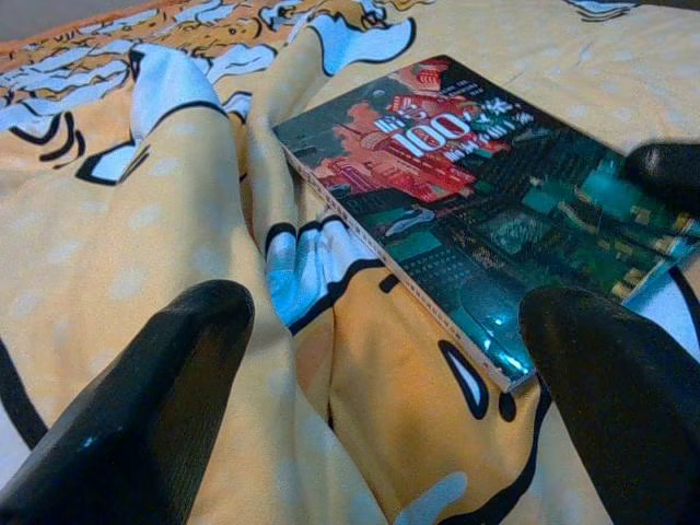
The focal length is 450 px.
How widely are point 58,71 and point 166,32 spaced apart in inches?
7.75

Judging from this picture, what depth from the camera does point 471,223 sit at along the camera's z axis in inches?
8.55

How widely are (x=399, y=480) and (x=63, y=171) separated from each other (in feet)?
0.726

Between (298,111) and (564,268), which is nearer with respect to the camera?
(564,268)

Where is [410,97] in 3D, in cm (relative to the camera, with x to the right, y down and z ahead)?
(3.5, -10.8, 29.3)

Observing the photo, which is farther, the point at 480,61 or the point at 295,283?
the point at 480,61

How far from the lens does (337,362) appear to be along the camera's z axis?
7.03 inches

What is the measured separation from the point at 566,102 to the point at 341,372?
0.222m

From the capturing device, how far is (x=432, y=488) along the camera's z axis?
0.528 feet

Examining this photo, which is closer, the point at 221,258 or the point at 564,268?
the point at 221,258

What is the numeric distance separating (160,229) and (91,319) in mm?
39

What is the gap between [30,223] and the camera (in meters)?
0.195

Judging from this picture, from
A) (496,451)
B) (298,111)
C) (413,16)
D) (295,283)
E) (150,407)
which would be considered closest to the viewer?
(150,407)

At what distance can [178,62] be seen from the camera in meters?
0.253

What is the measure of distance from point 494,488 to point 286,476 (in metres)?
0.087

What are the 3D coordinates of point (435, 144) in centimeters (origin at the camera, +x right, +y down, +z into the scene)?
(4.6, -6.8, 26.0)

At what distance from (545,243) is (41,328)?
0.205m

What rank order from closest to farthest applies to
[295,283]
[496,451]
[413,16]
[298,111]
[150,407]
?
[150,407], [496,451], [295,283], [298,111], [413,16]

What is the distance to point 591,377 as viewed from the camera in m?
0.077

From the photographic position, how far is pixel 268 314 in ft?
0.489

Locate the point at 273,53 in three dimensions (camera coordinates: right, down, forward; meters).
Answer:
(-0.094, -0.234, 0.495)

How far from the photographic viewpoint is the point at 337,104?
0.298 m

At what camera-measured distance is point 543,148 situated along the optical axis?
24.7 cm
